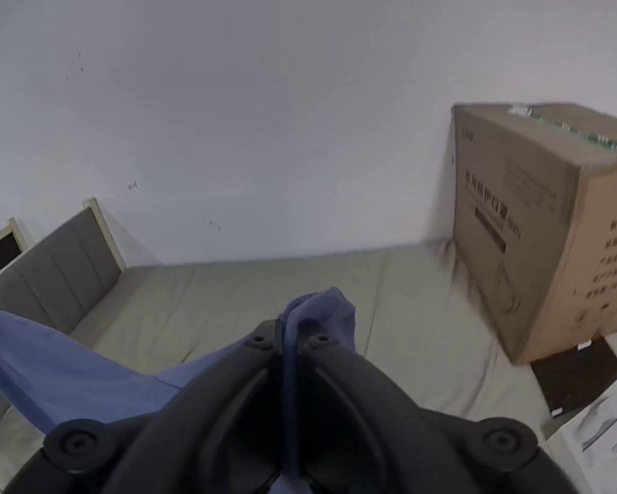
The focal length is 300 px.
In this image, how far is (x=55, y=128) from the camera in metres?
0.940

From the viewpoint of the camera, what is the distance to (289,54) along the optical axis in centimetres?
77.4

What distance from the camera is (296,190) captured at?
102.9 cm

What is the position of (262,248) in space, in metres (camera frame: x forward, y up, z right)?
(1.174, -0.007, -0.183)

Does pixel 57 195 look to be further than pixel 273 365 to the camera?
Yes

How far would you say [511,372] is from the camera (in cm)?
57.5

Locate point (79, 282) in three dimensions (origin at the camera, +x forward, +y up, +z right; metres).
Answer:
(0.989, -0.187, -0.944)

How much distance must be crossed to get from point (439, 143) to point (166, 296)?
3.735 ft

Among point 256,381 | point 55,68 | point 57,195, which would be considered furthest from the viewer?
point 57,195

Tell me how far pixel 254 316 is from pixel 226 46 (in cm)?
86.9

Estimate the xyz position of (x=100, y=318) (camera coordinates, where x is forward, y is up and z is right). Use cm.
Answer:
(96.7, -31.5, -80.5)

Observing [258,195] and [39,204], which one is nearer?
[258,195]

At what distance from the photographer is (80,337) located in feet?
2.881

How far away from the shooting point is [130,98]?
0.870m

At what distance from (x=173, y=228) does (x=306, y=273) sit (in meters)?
0.594

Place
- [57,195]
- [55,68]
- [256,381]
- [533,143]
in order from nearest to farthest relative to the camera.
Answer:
1. [256,381]
2. [533,143]
3. [55,68]
4. [57,195]

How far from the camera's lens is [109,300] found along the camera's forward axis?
1.070 meters

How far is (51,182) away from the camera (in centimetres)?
109.6

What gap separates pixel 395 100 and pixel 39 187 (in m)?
1.750

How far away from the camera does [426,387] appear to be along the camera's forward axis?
24.16 inches

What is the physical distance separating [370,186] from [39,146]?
156.7 centimetres

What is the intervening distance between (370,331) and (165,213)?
911 mm

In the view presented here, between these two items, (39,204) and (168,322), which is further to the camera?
(39,204)
